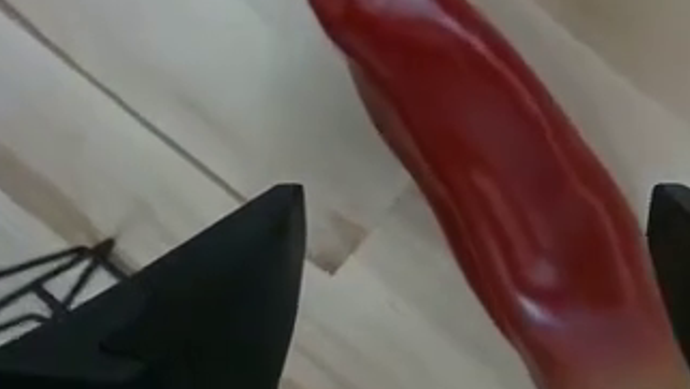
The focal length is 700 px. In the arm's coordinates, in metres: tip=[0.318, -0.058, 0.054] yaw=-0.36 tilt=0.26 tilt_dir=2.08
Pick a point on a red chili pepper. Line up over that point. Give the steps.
Red chili pepper: at (495, 205)
Going straight down, the gripper lands at: (509, 170)
Offset right in the picture ≈ -0.003 m
Offset up in the picture ≈ -0.007 m
Picture right, in the arm's axes = (cos(yaw), sin(yaw)) = (cos(-0.36), sin(-0.36)) = (0.936, -0.352)
Picture up, in the arm's axes = (-sin(yaw), cos(yaw)) = (0.352, 0.936)
Move = offset right × picture right + offset up × picture up = -0.003 × (0.936, -0.352) + (-0.007) × (0.352, 0.936) = (-0.005, -0.005) m
Goal = tip + move = (0.318, -0.058) + (-0.005, -0.005) = (0.313, -0.063) m
Length of the move = √((-0.005)² + (-0.005)²) = 0.007 m
Lined up before moving (within 0.02 m)? 0.007 < 0.02, so yes
